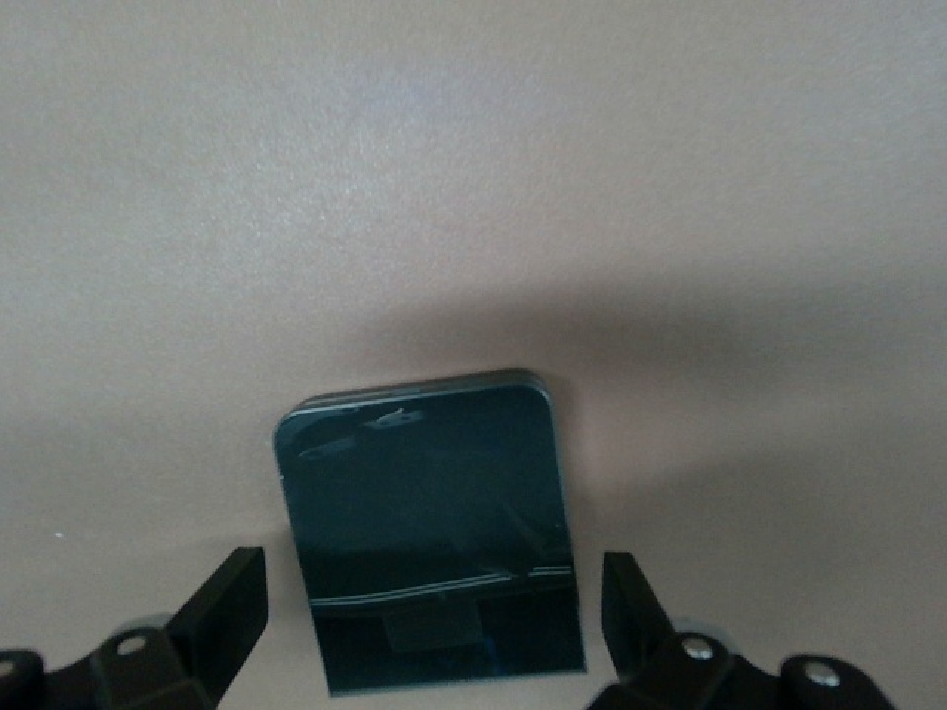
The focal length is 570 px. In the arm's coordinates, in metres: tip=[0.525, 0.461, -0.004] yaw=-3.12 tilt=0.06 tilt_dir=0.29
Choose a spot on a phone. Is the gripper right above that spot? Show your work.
Phone: pixel (425, 503)
Going straight down, the gripper lands at: (439, 565)
Offset right in the image ~ -0.003 m
Offset up in the image ~ 0.023 m
Image right, in the arm's axes = (cos(yaw), sin(yaw)) = (cos(-3.12), sin(-3.12)) = (-1.000, -0.022)
Image up, in the arm's axes = (-sin(yaw), cos(yaw)) = (0.022, -1.000)
Move = offset right * image right + offset up * image up = -0.003 * (-1.000, -0.022) + 0.023 * (0.022, -1.000) = (0.004, -0.023) m
Goal = tip + move = (0.525, 0.461) + (0.004, -0.023) = (0.529, 0.438) m
Distance to move = sqrt(0.004**2 + (-0.023)**2) = 0.023 m
Lined up (within 0.02 m)? 0.023 >= 0.02, so no
